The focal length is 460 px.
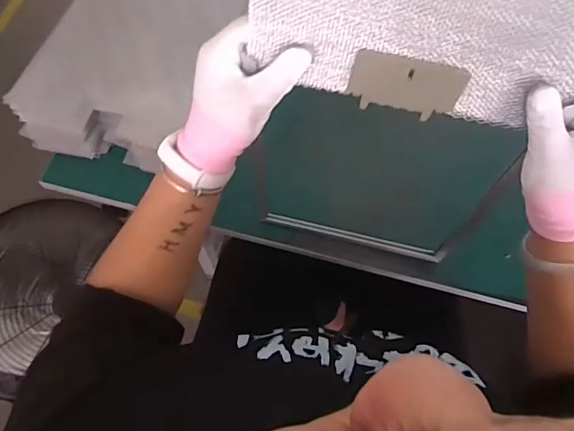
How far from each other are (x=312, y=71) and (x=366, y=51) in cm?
4.5

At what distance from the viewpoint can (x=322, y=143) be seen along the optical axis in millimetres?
764

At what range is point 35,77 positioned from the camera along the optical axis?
0.637 m

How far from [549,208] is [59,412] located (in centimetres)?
41.1

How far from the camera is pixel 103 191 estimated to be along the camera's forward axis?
2.395ft

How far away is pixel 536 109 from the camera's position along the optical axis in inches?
13.27

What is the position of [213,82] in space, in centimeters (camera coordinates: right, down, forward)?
(-5.8, -10.4, 36.2)

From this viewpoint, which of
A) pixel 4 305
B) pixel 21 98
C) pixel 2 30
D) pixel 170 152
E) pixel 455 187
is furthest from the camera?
pixel 2 30

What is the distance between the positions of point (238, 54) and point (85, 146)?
1.314 ft

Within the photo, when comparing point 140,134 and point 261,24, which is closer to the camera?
point 261,24

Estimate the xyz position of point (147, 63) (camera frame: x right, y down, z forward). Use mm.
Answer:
(-197, -215, 651)

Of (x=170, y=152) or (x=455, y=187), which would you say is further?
(x=455, y=187)

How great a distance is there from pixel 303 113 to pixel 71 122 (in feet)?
1.145

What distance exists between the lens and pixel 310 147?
766 millimetres

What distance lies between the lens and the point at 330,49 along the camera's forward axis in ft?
1.140

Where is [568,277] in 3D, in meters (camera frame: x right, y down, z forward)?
(0.252, 0.056, 0.413)

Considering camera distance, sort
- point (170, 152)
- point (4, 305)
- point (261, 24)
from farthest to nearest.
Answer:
1. point (4, 305)
2. point (170, 152)
3. point (261, 24)

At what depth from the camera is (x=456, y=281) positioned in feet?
2.084

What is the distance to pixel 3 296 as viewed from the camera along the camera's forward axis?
99.3 centimetres

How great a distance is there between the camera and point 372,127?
74.4cm

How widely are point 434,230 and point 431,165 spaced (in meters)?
0.101

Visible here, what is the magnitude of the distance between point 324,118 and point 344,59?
1.336 feet

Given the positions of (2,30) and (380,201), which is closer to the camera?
(380,201)
